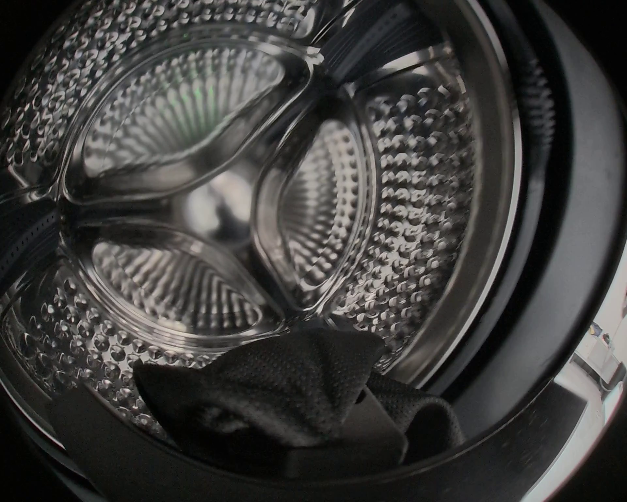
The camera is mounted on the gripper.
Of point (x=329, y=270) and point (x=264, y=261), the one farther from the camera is point (x=329, y=270).
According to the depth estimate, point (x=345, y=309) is 0.311 m from the camera.
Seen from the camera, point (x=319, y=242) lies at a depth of 0.306 m.
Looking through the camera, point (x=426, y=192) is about 0.199 m away.
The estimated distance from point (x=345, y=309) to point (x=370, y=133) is 0.313 m.
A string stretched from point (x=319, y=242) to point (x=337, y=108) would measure 0.223 m.
